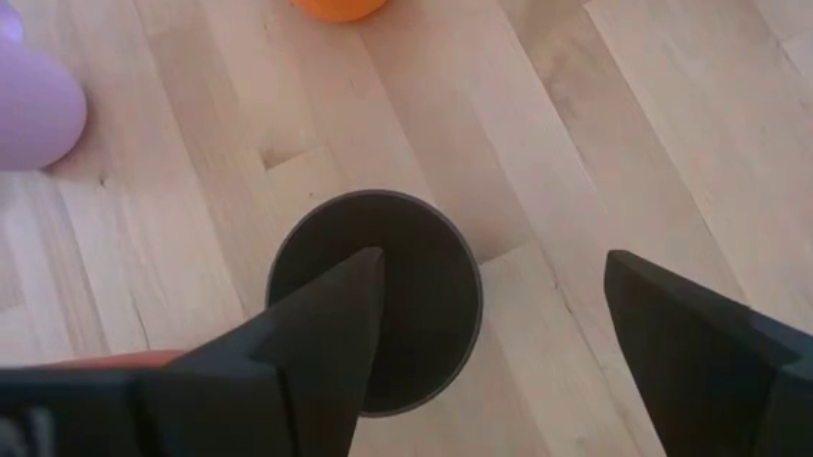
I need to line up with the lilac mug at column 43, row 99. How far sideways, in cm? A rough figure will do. Left by 27 cm.
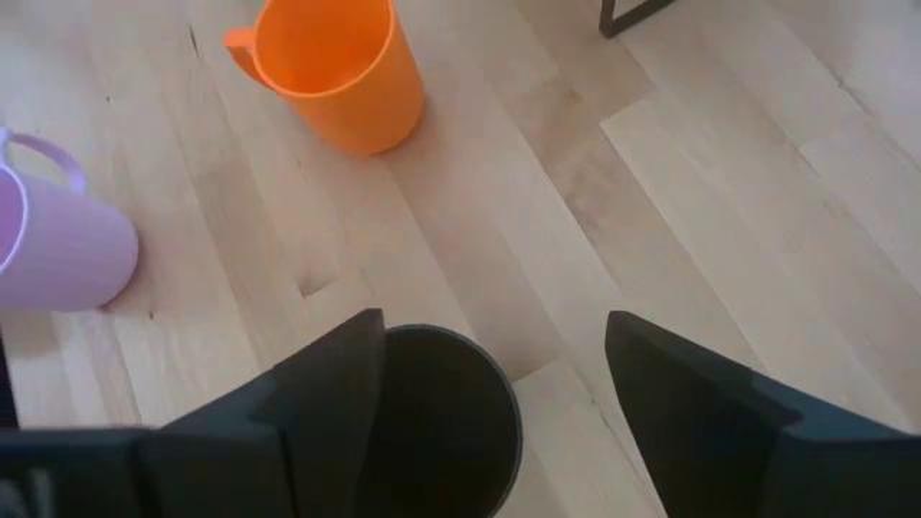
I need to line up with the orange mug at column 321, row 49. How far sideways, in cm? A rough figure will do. Left by 10 cm.
